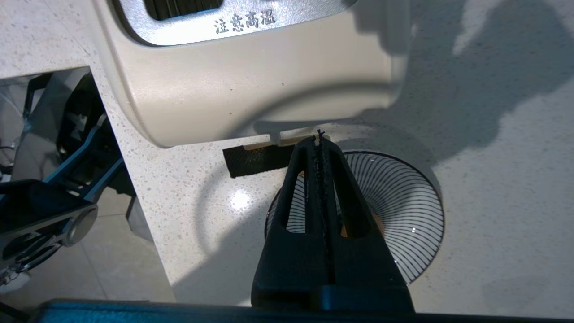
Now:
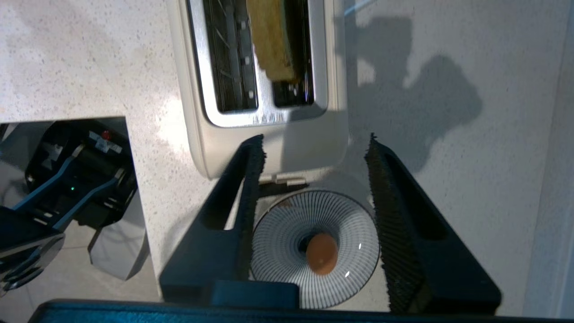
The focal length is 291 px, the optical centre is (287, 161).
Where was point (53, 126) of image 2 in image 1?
[73, 95]
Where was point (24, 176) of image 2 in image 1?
[56, 149]
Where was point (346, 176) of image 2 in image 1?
[395, 129]
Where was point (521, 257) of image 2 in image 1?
out of view
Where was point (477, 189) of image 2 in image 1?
out of view
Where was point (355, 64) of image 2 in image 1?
out of view
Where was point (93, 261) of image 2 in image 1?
[132, 228]
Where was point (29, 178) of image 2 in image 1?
[61, 150]
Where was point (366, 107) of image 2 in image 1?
[426, 23]
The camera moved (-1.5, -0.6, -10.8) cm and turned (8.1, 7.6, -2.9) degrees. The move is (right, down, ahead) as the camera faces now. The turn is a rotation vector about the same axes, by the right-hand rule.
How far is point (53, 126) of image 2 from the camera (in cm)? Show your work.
Same point in image 1: (73, 95)
Lens distortion: small
Without the rotation = (73, 95) rotated by (-8.1, -7.6, 2.9) degrees = (17, 120)
Shift in x = 17 - 53 = -36 px
Pixels from centre = 17 - 287 = -270 px
Depth = (focal length * move right - pixels from centre * move ahead) / shift = (291 * (-1.5) - (-270) * (-10.8)) / (-36) = (-436.5 - 2916) / (-36) = -3352.5 / (-36) = 93.1 cm
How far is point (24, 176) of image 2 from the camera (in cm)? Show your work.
Same point in image 1: (56, 149)
Lens distortion: small
Without the rotation = (56, 149) rotated by (-8.1, -7.6, 2.9) degrees = (-15, 177)
Shift in x = -15 - 24 = -39 px
Pixels from centre = -15 - 287 = -302 px
Depth = (focal length * move right - pixels from centre * move ahead) / shift = (291 * (-1.5) - (-302) * (-10.8)) / (-39) = (-436.5 - 3261.6) / (-39) = -3698.1 / (-39) = 94.8 cm
